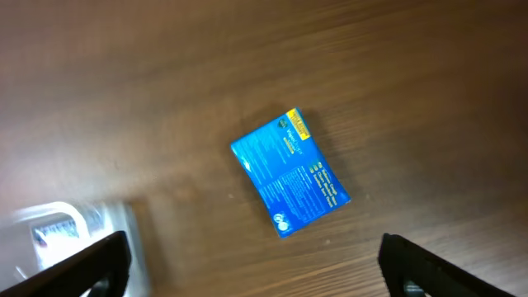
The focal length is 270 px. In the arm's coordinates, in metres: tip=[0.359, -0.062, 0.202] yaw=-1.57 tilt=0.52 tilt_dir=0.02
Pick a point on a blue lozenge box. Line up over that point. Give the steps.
Blue lozenge box: pixel (277, 153)
Spot straight below the gripper: (264, 198)
Error right in the picture ≈ 0.013 m
Error up in the picture ≈ 0.046 m
Picture right, in the arm's axes = (cos(yaw), sin(yaw)) = (cos(-1.57), sin(-1.57)) = (0.001, -1.000)
Picture up, in the arm's axes = (-sin(yaw), cos(yaw)) = (1.000, 0.001)
Move = error right × picture right + error up × picture up = 0.013 × (0.001, -1.000) + 0.046 × (1.000, 0.001) = (0.046, -0.013) m
Target = tip + move = (0.359, -0.062) + (0.046, -0.013) = (0.405, -0.075) m
Length of the move = √(0.046² + (-0.013)²) = 0.048 m
Already lined up (within 0.02 m)? 0.048 ≥ 0.02, so no
